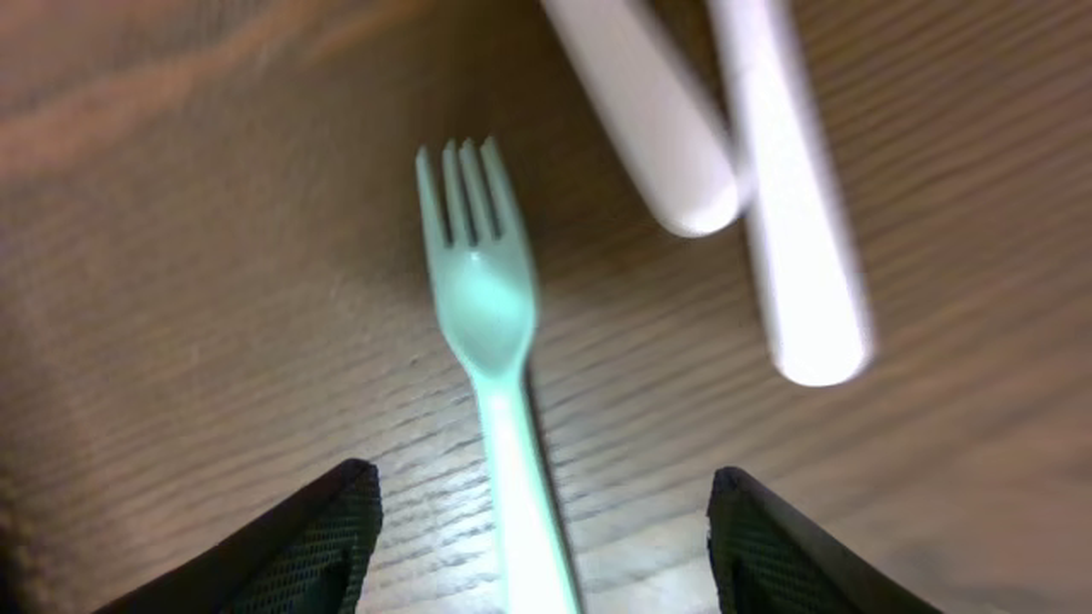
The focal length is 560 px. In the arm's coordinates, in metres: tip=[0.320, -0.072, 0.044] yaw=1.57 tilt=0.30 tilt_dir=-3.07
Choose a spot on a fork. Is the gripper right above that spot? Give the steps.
Fork: pixel (480, 254)
Where the gripper would land: (545, 406)
Gap right in the image ~ -0.016 m
Gap up in the image ~ 0.041 m
Image right, in the arm's axes = (cos(yaw), sin(yaw)) = (cos(1.57), sin(1.57)) = (0.001, 1.000)
Image up, in the arm's axes = (-sin(yaw), cos(yaw)) = (-1.000, 0.001)
Move = gap right * image right + gap up * image up = -0.016 * (0.001, 1.000) + 0.041 * (-1.000, 0.001) = (-0.041, -0.016) m
Target = tip + move = (0.320, -0.072) + (-0.041, -0.016) = (0.279, -0.088) m
Length of the move = sqrt((-0.041)**2 + (-0.016)**2) = 0.044 m
Lined up (within 0.02 m)? 0.044 >= 0.02, so no
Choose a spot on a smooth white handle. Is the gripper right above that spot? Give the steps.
Smooth white handle: pixel (650, 101)
Where the gripper would land: (545, 406)
Gap right in the image ~ 0.025 m
Gap up in the image ~ 0.078 m
Image right, in the arm's axes = (cos(yaw), sin(yaw)) = (cos(1.57), sin(1.57)) = (0.001, 1.000)
Image up, in the arm's axes = (-sin(yaw), cos(yaw)) = (-1.000, 0.001)
Move = gap right * image right + gap up * image up = 0.025 * (0.001, 1.000) + 0.078 * (-1.000, 0.001) = (-0.078, 0.025) m
Target = tip + move = (0.320, -0.072) + (-0.078, 0.025) = (0.242, -0.047) m
Length of the move = sqrt((-0.078)**2 + 0.025**2) = 0.082 m
Lined up (within 0.02 m)? 0.082 >= 0.02, so no
